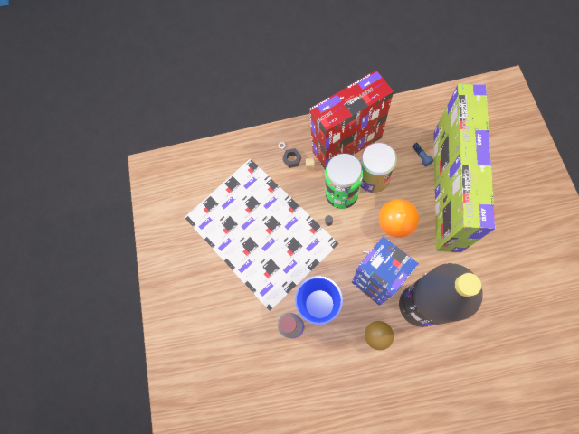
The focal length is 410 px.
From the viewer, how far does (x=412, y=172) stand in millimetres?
939

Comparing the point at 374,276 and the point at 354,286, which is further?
the point at 354,286

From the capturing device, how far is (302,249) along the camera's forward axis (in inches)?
35.77

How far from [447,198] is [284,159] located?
14.49 inches

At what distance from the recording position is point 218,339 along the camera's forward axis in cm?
86.7

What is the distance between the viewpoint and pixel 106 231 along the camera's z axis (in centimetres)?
185.0

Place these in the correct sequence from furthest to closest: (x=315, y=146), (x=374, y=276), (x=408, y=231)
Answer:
(x=315, y=146) → (x=408, y=231) → (x=374, y=276)

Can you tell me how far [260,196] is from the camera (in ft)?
3.133

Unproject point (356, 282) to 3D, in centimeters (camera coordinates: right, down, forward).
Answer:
(13.6, 13.2, 82.6)

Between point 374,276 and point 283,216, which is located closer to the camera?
point 374,276

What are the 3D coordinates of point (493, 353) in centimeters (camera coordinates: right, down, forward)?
(40.4, 27.1, 81.1)

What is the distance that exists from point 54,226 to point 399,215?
167.1 centimetres

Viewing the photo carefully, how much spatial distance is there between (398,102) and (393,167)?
0.248 m

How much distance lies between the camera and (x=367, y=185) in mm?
900

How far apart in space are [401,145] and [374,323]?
420 mm

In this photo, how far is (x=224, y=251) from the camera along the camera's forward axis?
0.923 m

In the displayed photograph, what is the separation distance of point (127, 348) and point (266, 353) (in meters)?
1.072

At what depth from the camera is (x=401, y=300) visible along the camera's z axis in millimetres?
831

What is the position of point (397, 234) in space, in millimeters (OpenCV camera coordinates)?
(224, 37, 848)

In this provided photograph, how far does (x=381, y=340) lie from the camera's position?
785 mm

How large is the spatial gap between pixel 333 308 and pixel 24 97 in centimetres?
209.3

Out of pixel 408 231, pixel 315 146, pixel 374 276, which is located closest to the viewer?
pixel 374 276
